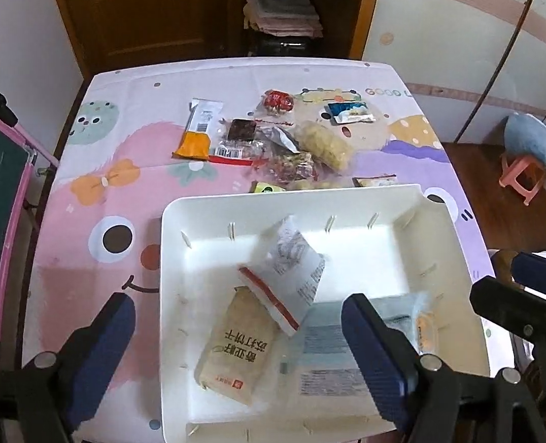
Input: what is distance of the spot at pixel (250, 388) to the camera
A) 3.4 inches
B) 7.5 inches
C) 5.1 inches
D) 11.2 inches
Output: D
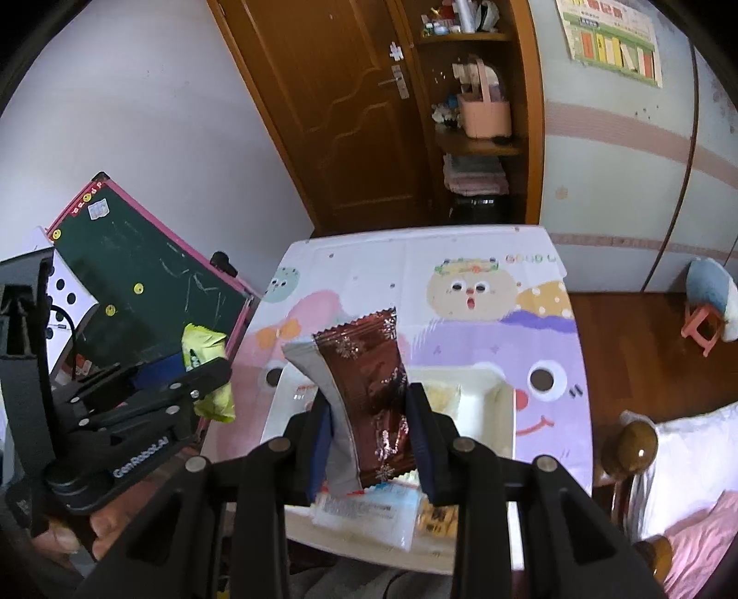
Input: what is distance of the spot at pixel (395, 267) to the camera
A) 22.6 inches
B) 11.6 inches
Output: A
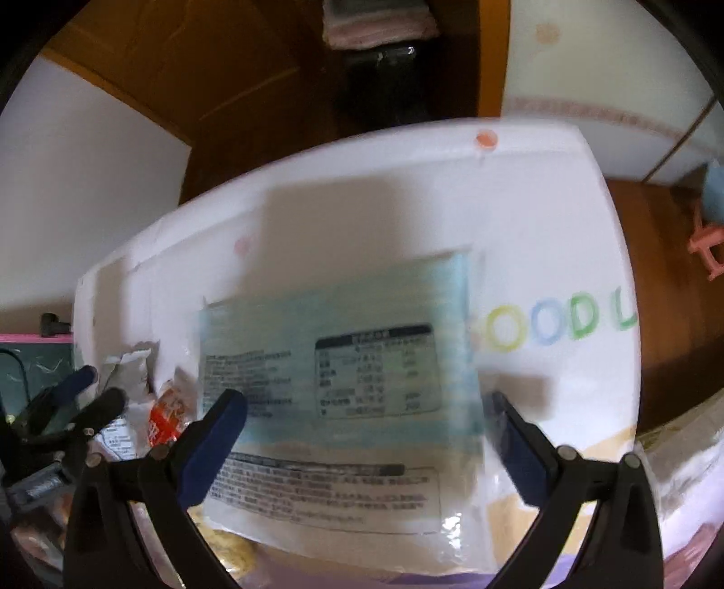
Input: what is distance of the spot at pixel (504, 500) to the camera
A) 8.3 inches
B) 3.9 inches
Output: B
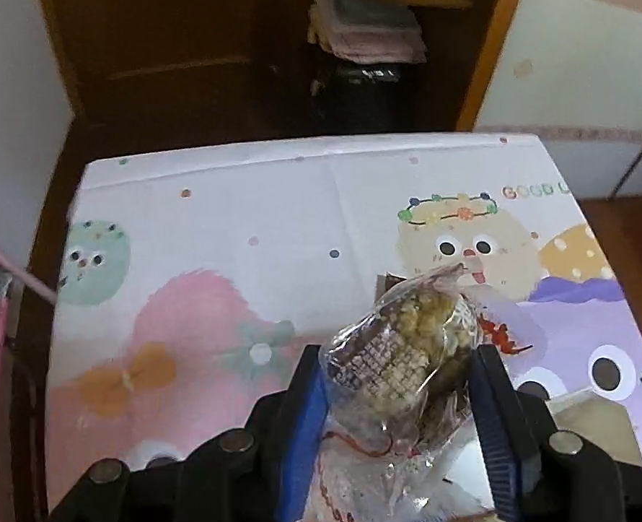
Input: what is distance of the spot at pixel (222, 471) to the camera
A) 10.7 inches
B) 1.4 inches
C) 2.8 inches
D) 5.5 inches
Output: C
